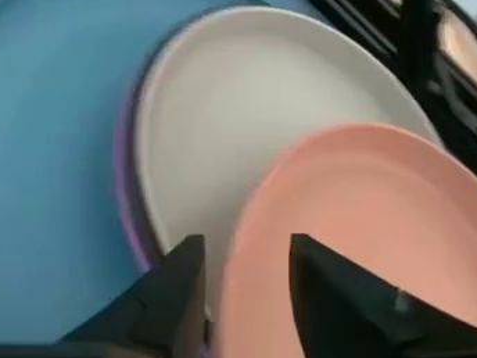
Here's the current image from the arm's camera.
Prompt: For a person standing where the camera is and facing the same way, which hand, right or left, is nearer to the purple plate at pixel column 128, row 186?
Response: left

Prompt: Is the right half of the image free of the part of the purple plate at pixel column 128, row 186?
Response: yes

